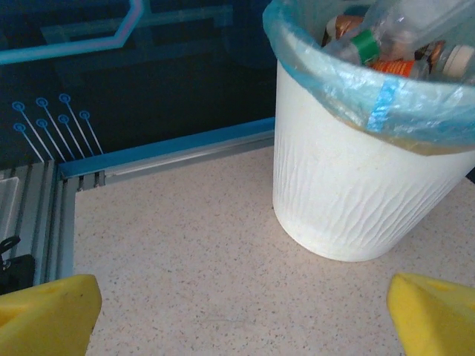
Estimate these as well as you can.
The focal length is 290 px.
the label @ (367,46) relative to gripper:
right by 5 in, up by 3 in, forward by 10 in
Aim at the bottle @ (416,70) image vertical direction:
up
axial distance tip to the bottle @ (416,70):
9 in
required lateral move for the bottle @ (416,70):
right
